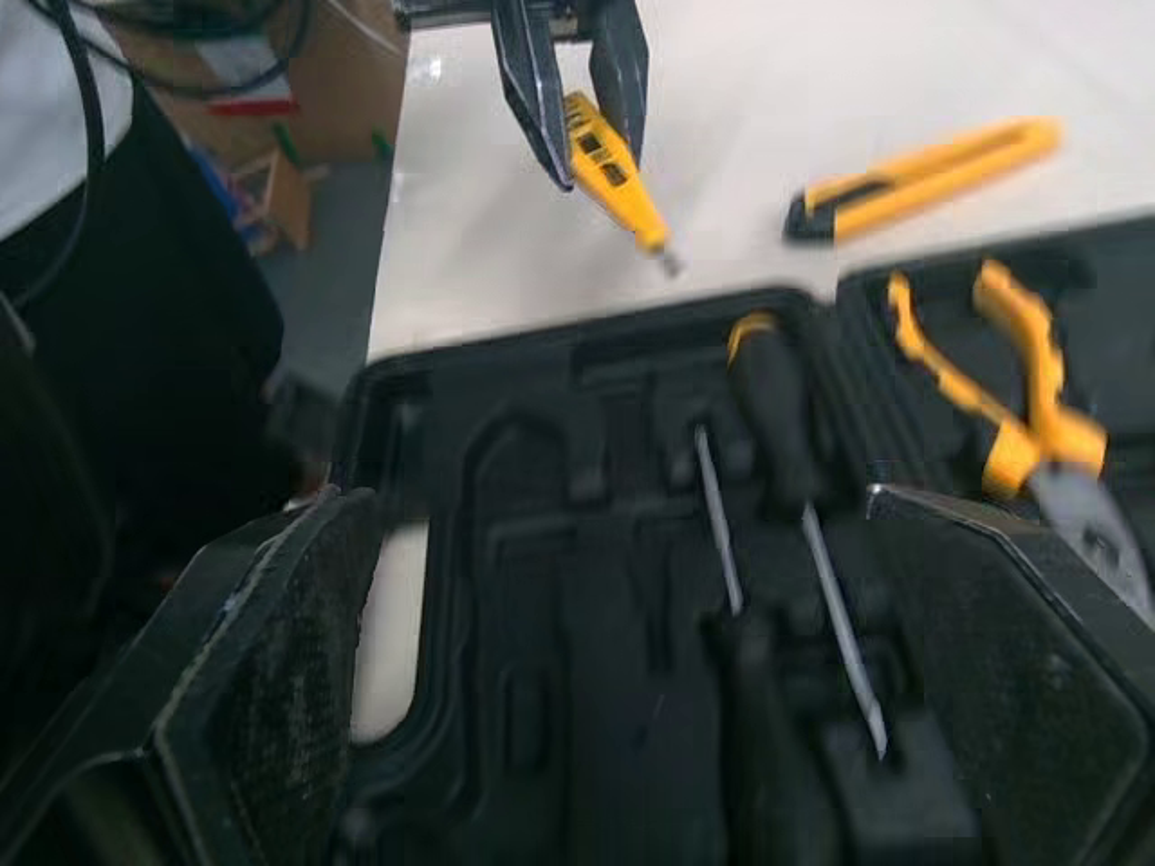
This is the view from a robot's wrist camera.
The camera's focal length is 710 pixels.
Question: Depth to the yellow tester pen near (603, 166), please. In cm, please. A rough figure will do. Just the number.
Answer: 26

Question: Is the screwdriver handle near (767, 379) small enough across to fit a 0.85cm opening?
Answer: no

Question: Along the viewing direction, how far away is the pliers near (1053, 455)? In cm, please. A rough figure will do. Just the number.
Answer: 21

Question: How long would a straight line from the pliers near (1053, 455) to the yellow tester pen near (603, 166) be? In cm, please. A rough figure will do. Just the number.
Answer: 17

